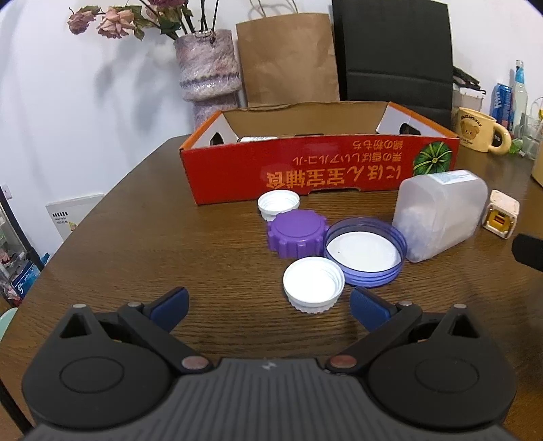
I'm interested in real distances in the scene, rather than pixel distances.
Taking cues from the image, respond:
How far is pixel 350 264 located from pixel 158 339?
155mm

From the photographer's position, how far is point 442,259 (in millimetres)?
181

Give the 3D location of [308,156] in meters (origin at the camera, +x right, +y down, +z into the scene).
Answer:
(0.039, -0.072, 0.252)

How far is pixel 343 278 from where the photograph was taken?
163 mm

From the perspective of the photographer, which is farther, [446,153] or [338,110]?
[338,110]

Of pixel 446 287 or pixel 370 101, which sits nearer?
pixel 446 287

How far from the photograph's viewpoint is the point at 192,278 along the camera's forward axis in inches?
7.81

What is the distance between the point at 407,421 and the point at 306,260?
0.144 m

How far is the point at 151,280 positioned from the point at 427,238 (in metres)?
0.227

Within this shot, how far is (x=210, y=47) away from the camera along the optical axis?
395mm

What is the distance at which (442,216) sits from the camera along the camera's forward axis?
15.5 centimetres

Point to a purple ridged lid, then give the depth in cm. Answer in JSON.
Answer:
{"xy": [297, 232], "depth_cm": 20.5}

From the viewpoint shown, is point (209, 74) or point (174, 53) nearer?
point (209, 74)

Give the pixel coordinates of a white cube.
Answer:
[501,214]

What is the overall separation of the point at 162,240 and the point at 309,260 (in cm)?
15.6

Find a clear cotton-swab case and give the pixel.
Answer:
[441, 214]

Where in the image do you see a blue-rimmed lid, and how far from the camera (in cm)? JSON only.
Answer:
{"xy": [365, 253], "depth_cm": 19.4}

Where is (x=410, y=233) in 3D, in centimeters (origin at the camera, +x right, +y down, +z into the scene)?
(11.0, 0.6, 17.7)

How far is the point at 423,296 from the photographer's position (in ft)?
0.514

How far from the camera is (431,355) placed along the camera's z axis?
0.054 metres

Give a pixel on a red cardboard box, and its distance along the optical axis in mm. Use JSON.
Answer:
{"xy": [316, 170], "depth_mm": 262}

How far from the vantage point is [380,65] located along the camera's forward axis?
39.7cm
